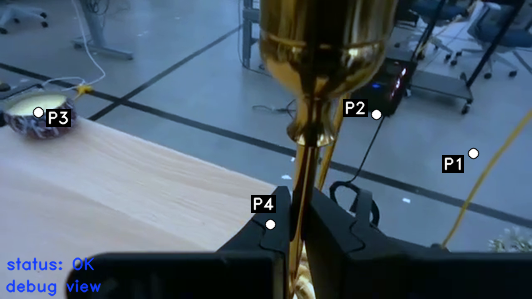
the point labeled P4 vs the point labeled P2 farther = point labeled P2
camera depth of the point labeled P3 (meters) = 0.27
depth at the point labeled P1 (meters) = 1.93
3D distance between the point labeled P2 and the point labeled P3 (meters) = 2.29
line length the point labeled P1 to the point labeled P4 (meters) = 2.39
